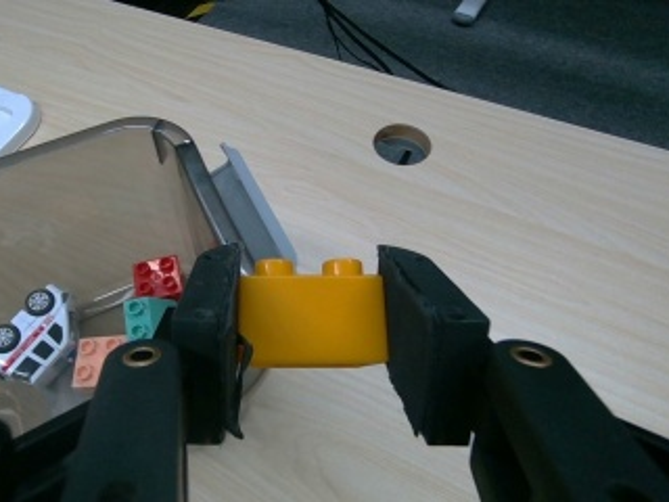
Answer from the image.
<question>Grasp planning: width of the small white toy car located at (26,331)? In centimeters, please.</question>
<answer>The small white toy car located at (26,331): about 3.8 centimeters.</answer>
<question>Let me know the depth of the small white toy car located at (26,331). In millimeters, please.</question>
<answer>Around 273 millimeters.</answer>
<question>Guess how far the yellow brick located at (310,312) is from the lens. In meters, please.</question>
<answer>It's 0.093 meters away.</answer>
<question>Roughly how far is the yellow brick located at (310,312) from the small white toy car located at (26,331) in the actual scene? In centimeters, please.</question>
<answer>About 24.1 centimeters.</answer>
